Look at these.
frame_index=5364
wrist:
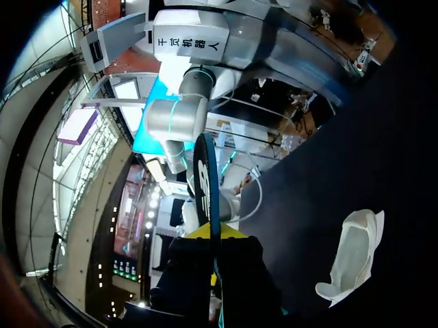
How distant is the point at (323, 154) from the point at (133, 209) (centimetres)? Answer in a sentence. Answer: I get 713 centimetres.
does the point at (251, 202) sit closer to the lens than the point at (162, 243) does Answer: Yes.
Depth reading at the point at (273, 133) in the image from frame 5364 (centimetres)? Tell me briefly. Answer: 206 centimetres.
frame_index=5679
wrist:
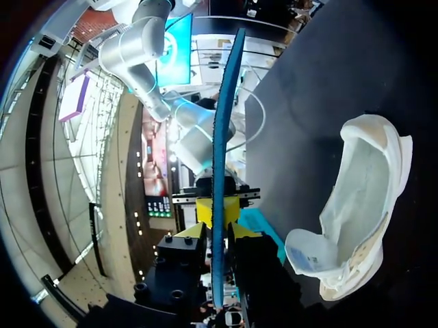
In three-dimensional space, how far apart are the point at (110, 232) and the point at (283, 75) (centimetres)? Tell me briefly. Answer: Somewhere around 669 centimetres.
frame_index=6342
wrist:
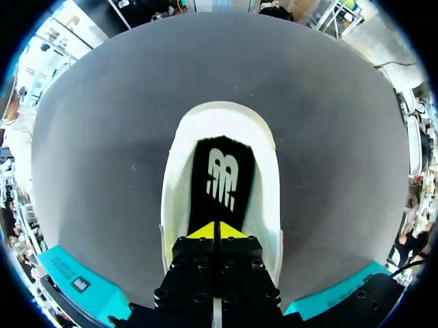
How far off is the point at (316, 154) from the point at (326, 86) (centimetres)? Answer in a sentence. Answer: I'd say 13 centimetres.
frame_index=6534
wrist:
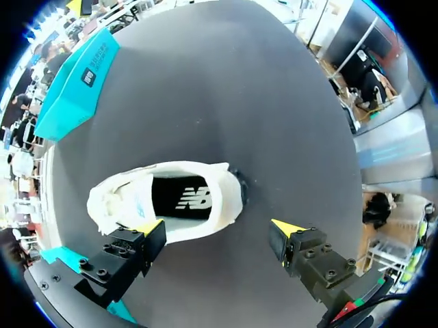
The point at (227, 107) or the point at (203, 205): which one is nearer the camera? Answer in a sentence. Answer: The nearer one is the point at (203, 205).
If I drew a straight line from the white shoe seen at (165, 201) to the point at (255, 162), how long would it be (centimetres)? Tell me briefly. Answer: 15 centimetres or so.
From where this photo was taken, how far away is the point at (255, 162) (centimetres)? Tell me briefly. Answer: Maybe 23 centimetres.
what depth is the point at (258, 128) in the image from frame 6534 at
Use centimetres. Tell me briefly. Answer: Estimated at 24 centimetres.
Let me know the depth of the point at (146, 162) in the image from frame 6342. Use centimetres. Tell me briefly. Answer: 18 centimetres or so.
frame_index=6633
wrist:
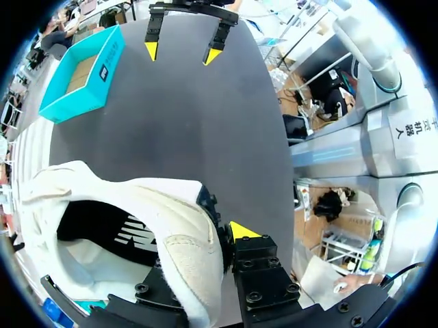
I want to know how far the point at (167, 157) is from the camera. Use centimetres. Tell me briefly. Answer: Somewhere near 39 centimetres.
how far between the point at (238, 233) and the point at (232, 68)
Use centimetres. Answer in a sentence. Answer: I get 57 centimetres.
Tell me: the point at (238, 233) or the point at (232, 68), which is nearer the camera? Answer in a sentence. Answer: The point at (238, 233) is nearer the lens.
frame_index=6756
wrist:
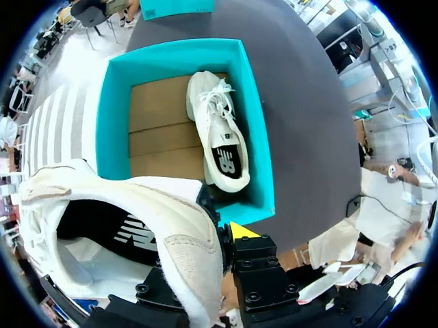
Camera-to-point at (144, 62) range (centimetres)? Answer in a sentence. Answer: It's about 24 centimetres away.
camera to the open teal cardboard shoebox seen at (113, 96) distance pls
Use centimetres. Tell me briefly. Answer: Roughly 23 centimetres.
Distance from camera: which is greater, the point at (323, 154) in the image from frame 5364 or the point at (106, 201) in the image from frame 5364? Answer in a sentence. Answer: I think the point at (106, 201) in the image from frame 5364.
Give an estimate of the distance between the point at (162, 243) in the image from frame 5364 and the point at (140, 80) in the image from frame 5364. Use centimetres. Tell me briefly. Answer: Roughly 623 centimetres in a straight line.
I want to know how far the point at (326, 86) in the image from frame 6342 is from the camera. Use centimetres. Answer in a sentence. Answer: The point at (326, 86) in the image from frame 6342 sits about 17 centimetres away.
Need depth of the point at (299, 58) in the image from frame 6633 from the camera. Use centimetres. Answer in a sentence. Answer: The camera is 127 centimetres from the point at (299, 58) in the image from frame 6633.
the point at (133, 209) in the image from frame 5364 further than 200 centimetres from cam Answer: Yes.
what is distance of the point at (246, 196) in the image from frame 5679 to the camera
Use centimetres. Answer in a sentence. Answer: It's about 22 centimetres away.
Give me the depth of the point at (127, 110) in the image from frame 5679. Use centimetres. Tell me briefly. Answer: About 512 centimetres from the camera.
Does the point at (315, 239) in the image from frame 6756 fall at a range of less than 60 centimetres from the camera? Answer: No.
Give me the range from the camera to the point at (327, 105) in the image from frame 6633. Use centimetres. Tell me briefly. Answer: Around 139 centimetres.
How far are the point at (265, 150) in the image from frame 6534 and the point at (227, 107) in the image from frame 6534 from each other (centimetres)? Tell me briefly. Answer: Straight line: 10 centimetres.
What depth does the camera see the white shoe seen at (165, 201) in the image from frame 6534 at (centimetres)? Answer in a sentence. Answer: It's roughly 19 centimetres from the lens.
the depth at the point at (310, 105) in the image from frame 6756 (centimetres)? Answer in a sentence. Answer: It's 40 centimetres away.
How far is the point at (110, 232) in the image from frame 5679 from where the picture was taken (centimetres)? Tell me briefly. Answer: Looks like 422 centimetres.
